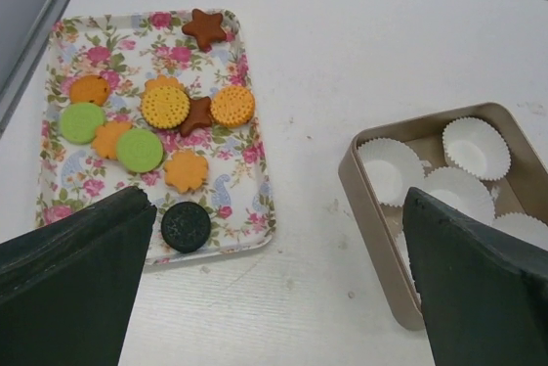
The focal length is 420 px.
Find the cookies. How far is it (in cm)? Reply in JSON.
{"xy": [165, 106], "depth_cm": 43.5}
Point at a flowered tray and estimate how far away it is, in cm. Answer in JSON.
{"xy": [110, 53], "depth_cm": 48.1}
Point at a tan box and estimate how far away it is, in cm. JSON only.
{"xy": [369, 230], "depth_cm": 39.9}
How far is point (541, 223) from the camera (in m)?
0.420
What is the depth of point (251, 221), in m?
0.411
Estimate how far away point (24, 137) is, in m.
0.425
